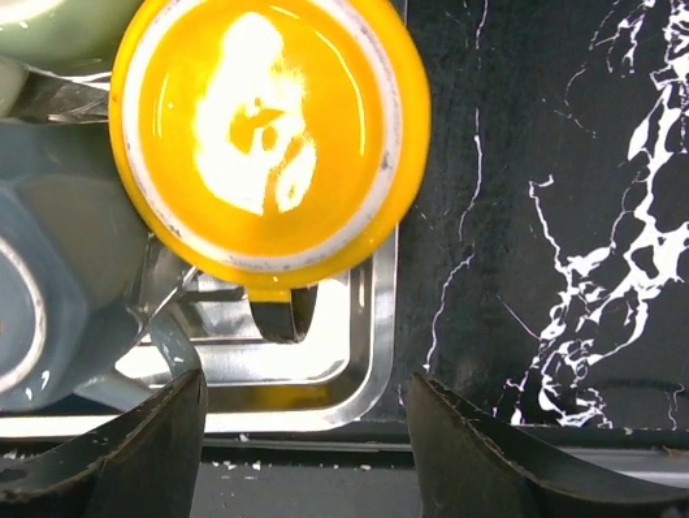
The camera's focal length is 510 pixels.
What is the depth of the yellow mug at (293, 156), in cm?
12.8
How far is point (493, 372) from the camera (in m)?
0.25
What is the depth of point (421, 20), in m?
0.19
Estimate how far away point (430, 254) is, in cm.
22.8
